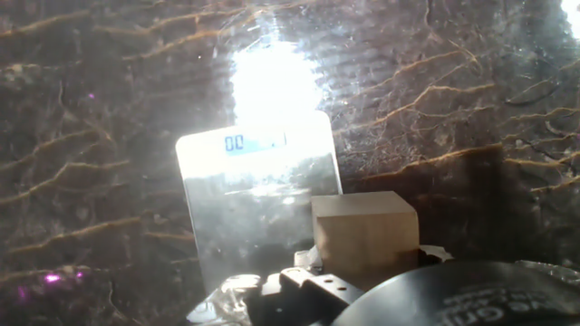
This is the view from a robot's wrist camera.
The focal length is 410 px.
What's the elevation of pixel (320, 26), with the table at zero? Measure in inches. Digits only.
0.0
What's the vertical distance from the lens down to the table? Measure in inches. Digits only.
11.3
